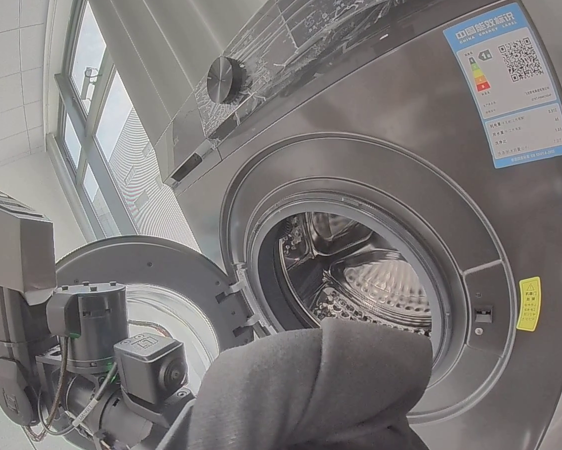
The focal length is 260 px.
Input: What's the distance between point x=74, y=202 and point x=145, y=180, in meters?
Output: Approximately 2.065m.
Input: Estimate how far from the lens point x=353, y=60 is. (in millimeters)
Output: Somewhere near 216mm.
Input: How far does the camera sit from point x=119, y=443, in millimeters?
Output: About 101mm from the camera.
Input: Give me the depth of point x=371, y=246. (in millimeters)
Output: About 628mm.
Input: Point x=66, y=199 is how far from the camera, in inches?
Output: I'd estimate 116.5in.
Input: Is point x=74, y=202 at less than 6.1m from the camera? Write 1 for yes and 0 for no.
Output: 1
